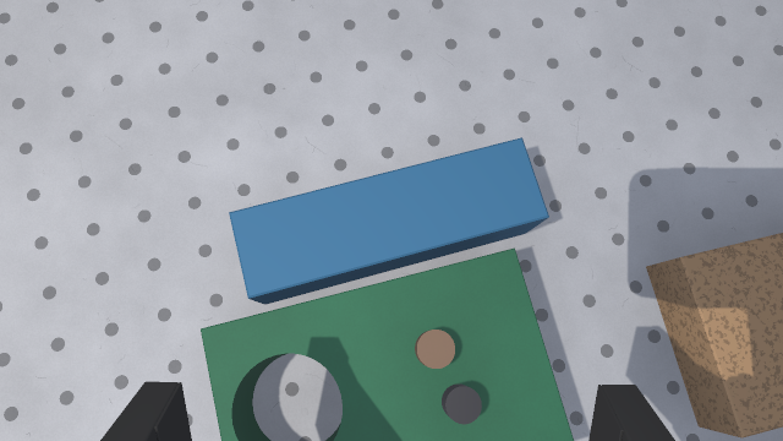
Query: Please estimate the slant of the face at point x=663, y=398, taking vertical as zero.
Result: 90 deg
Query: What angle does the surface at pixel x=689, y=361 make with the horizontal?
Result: 90 deg
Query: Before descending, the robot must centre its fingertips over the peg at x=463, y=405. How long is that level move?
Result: 3 cm
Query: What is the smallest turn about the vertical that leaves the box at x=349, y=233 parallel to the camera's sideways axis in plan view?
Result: 16 deg
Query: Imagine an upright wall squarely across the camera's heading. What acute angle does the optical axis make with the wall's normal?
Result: 78 deg
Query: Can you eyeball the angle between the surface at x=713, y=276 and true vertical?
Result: 90 deg
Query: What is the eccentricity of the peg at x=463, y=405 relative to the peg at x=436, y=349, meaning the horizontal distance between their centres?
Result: 2 cm
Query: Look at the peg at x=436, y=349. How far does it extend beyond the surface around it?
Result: 1 cm
